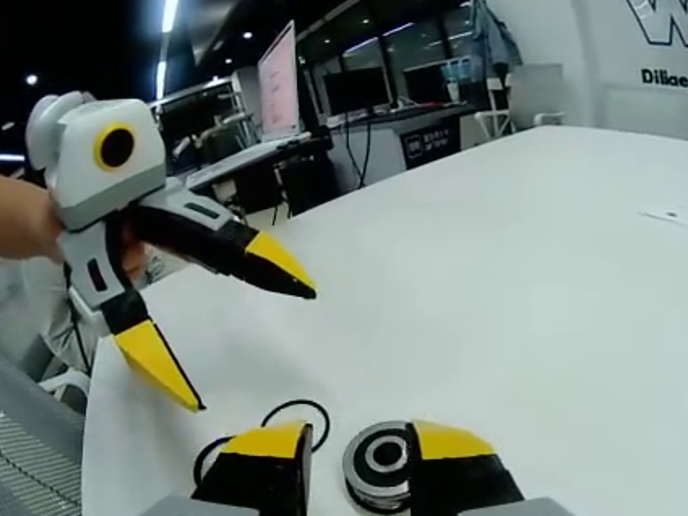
how much further is the spot at (250, 180) than the spot at (416, 330) from the cam
(in cm) A rough figure will do. Digits only.
=> 323
The spot at (339, 372) or the spot at (610, 72), which one's closer?
=> spot at (339, 372)
I need to know: is the spot at (495, 132) over 100 centimetres from the camera? True or false?
=> True.
Which one is deeper in the image, the spot at (197, 404) or the spot at (163, 192)?
=> spot at (163, 192)
